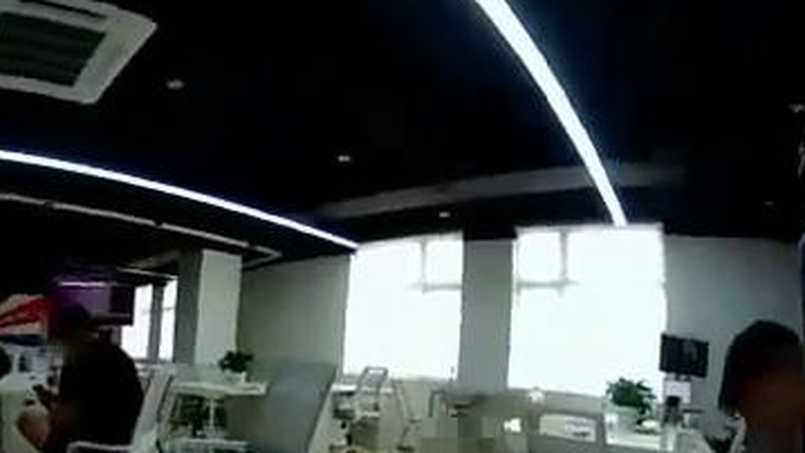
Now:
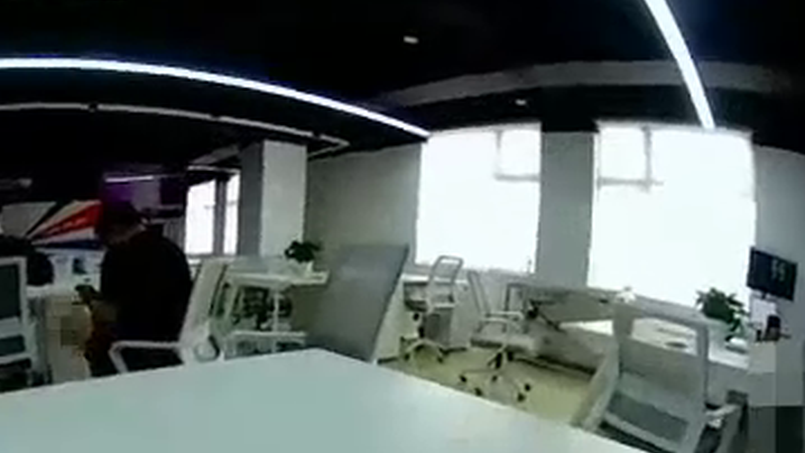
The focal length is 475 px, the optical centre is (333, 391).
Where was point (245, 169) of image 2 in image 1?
[183, 276]
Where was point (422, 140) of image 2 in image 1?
[351, 251]
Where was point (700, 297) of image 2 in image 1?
[610, 387]
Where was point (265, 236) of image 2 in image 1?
[200, 345]
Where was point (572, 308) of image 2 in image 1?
[493, 409]
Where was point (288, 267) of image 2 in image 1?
[223, 377]
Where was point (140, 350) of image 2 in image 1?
[95, 452]
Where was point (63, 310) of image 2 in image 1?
[20, 407]
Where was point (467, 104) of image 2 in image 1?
[394, 217]
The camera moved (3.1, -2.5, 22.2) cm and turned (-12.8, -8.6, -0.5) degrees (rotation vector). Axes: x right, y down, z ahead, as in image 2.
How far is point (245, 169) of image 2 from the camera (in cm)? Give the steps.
Same point in image 1: (183, 276)
Lens distortion: too large to triangulate
Depth ~ 523.0 cm
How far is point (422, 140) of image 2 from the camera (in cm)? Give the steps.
Same point in image 1: (351, 251)
Lens distortion: too large to triangulate
Depth ~ 471.0 cm
